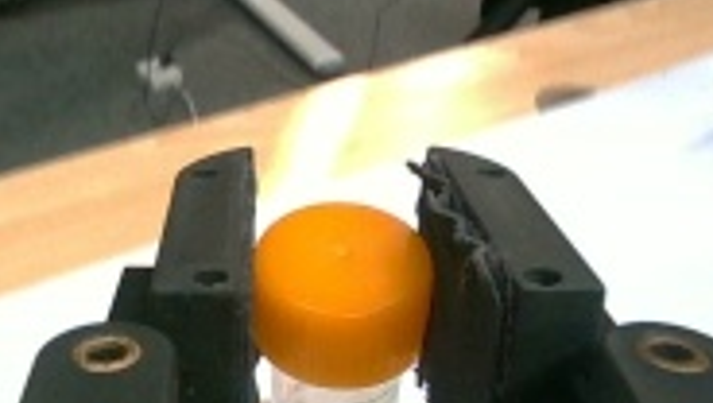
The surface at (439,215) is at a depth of 93mm.
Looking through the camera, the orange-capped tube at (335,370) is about 92mm away.
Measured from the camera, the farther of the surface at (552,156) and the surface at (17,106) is the surface at (17,106).
